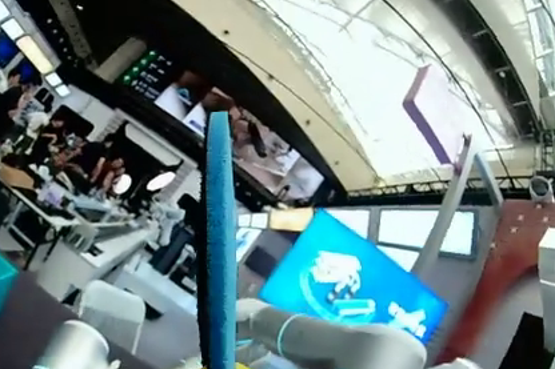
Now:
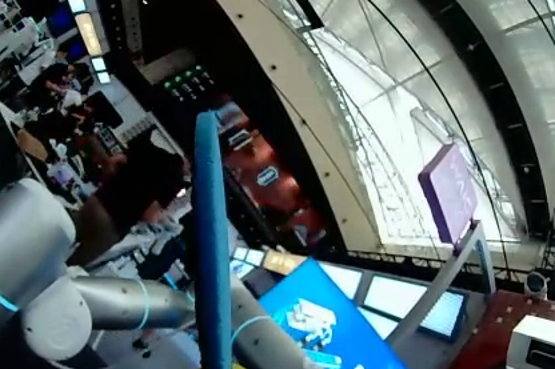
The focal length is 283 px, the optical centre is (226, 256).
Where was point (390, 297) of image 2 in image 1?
[403, 229]
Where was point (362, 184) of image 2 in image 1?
[344, 123]
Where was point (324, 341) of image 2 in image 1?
[354, 288]
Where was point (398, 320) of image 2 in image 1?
[417, 250]
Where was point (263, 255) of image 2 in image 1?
[267, 216]
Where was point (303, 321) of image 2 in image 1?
[329, 273]
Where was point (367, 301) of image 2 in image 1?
[381, 237]
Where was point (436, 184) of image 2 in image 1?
[422, 109]
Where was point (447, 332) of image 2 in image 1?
[466, 251]
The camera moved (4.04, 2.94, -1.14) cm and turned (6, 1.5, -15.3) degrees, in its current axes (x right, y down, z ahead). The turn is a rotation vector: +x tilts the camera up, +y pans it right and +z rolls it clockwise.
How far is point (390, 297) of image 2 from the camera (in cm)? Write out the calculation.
In image 1: (403, 229)
Lens distortion: too large to triangulate
Depth ≈ 311.2 cm
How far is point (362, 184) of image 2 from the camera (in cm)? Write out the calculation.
In image 1: (344, 123)
Lens distortion: too large to triangulate
Depth ≈ 523.6 cm
